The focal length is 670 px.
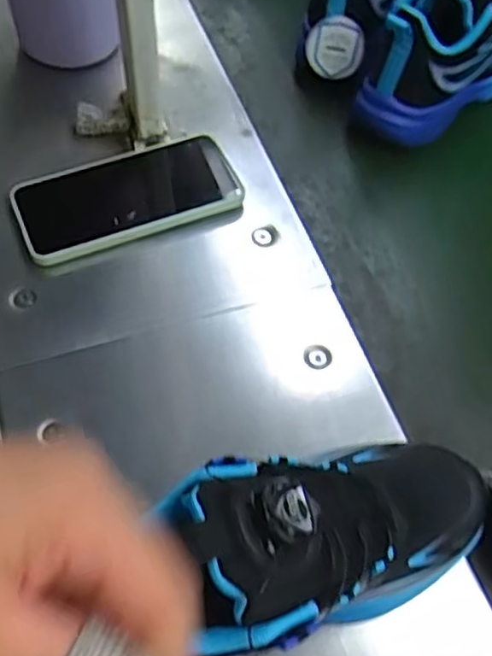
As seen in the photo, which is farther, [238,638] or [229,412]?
[229,412]

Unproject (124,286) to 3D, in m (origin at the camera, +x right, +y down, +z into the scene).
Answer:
(-0.086, -0.029, 0.473)

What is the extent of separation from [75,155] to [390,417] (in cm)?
31.2

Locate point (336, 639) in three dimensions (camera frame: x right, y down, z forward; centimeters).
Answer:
(4.9, 16.7, 35.0)

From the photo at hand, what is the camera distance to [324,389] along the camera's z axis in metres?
0.44

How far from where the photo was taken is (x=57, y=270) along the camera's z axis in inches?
18.96

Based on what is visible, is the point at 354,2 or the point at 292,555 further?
the point at 354,2

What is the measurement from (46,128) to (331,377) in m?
0.32

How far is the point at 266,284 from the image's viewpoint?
0.48 metres

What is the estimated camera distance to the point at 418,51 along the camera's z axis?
0.53 metres

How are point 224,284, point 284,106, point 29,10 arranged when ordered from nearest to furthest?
1. point 224,284
2. point 29,10
3. point 284,106

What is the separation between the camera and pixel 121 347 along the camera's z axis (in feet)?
1.46

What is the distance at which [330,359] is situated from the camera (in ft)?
1.46

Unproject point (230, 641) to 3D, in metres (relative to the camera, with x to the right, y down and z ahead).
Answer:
(-0.006, 0.124, 0.258)

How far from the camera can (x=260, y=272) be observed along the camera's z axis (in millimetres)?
484

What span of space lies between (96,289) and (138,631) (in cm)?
32.5

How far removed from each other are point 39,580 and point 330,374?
0.965 ft

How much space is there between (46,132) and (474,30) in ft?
1.15

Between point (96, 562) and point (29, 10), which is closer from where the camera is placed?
point (96, 562)

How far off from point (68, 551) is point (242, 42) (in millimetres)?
606

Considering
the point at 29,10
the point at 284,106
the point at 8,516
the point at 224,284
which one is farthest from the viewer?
the point at 284,106

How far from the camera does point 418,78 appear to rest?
0.54 meters

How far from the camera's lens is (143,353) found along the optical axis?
0.45 metres
